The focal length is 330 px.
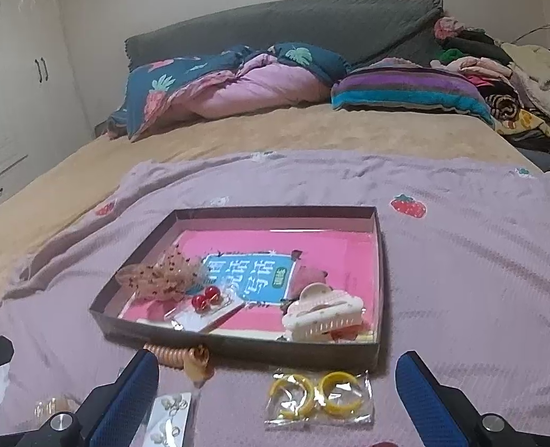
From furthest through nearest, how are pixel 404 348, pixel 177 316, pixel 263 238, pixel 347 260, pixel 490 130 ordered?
pixel 490 130
pixel 263 238
pixel 347 260
pixel 177 316
pixel 404 348

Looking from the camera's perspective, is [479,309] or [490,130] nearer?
[479,309]

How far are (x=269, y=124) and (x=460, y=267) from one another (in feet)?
2.87

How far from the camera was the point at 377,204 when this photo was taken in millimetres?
482

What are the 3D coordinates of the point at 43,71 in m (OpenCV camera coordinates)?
(-1.878, -1.339, 1.951)

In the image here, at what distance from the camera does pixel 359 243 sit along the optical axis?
408 mm

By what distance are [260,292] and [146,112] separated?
1215 millimetres

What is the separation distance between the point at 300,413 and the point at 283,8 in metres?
2.20

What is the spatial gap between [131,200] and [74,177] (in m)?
0.60

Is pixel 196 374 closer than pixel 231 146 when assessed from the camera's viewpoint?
Yes

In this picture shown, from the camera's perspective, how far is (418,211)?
0.45m

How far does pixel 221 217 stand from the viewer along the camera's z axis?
476 mm

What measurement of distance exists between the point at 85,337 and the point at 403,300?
0.36m

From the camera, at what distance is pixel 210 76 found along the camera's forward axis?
1.24m

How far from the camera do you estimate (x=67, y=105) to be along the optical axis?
2.29m

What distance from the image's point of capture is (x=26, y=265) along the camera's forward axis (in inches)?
17.60

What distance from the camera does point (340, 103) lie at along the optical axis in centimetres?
114.8

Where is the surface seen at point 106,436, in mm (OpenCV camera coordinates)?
(-45, 54, 63)

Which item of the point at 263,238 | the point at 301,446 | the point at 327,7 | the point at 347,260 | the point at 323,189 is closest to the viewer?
the point at 301,446

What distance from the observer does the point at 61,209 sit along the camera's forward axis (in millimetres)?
752

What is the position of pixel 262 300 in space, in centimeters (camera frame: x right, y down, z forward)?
(-1.4, 8.2, 34.1)

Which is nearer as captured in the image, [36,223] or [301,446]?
[301,446]

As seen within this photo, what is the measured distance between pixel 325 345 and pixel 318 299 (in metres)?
0.06
